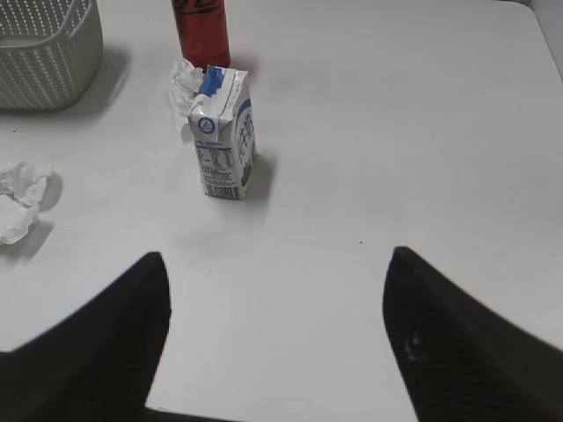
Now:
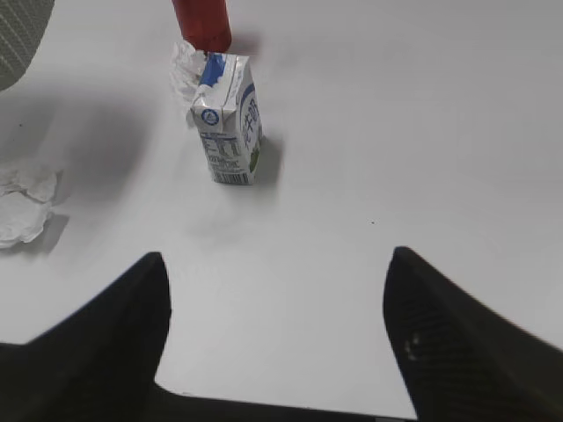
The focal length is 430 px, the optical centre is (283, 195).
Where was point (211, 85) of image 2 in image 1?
[209, 96]
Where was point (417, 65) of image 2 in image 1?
[408, 94]
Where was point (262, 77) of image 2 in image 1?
[258, 100]
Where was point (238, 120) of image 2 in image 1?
[234, 131]
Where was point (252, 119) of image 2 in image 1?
[246, 133]
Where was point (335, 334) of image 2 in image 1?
[322, 350]
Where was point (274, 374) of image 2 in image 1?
[257, 390]
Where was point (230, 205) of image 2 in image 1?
[221, 218]
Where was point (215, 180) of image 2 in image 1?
[207, 193]
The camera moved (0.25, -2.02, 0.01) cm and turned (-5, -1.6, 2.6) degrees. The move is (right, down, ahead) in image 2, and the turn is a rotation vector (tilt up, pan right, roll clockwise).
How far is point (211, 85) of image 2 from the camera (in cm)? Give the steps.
Same point in image 1: (209, 96)
Lens distortion: small
With the camera's turn undone = (209, 96) rotated by (5, 1.6, -2.6) degrees = (214, 59)
Parallax in y = 59 - 85 = -26 px
Pixels from centre = 59 - 195 = -136 px
Depth = (focal length × move down - pixels from centre × move ahead) / parallax = (430 × (-2.02) - (-136) × 0.01) / (-26) = (-868.6 - (-1.36)) / (-26) = -867.24 / (-26) = 33.4 cm
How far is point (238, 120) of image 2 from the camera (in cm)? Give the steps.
Same point in image 1: (234, 131)
Lens distortion: small
With the camera's turn undone = (234, 131) rotated by (5, 1.6, -2.6) degrees = (242, 94)
Parallax in y = 94 - 120 = -26 px
Pixels from centre = 94 - 195 = -101 px
Depth = (focal length × move down - pixels from centre × move ahead) / parallax = (430 × (-2.02) - (-101) × 0.01) / (-26) = (-868.6 - (-1.01)) / (-26) = -867.59 / (-26) = 33.4 cm
